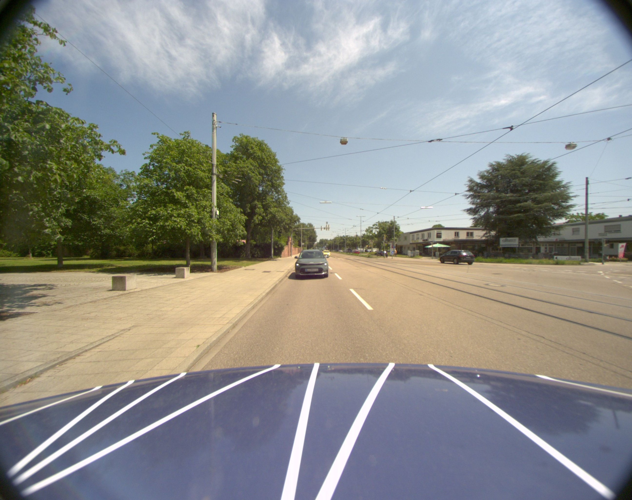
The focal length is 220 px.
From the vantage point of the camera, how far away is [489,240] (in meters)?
44.7

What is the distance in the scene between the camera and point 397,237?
232 feet

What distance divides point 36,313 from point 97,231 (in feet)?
41.8

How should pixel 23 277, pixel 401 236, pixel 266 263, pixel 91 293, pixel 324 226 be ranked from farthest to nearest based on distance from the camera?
1. pixel 401 236
2. pixel 324 226
3. pixel 266 263
4. pixel 23 277
5. pixel 91 293

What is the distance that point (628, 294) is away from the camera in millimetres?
8194

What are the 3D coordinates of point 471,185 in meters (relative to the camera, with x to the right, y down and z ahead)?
(28.81, -12.35, 41.33)

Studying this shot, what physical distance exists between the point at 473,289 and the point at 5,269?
28921 mm

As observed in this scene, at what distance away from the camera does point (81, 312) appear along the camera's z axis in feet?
17.8

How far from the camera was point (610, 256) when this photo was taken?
32.8 m

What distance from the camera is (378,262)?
2571cm

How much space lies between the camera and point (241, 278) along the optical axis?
12078mm

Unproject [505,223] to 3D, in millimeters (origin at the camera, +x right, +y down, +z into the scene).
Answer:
(34032, -5319, 40106)

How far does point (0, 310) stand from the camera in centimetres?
547

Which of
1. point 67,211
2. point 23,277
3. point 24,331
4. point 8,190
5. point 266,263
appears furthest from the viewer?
point 266,263

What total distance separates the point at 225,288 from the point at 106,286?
15.4ft

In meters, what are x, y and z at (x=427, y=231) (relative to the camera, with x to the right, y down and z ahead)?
(27.90, -5.20, 56.03)

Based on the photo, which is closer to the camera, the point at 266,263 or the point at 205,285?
the point at 205,285

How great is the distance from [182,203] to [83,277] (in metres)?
6.38

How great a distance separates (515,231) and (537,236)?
45.5 ft

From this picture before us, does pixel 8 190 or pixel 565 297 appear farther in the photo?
pixel 565 297

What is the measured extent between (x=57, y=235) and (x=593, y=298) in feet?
52.7

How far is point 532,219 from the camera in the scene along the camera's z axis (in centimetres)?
3536

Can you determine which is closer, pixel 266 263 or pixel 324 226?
pixel 266 263
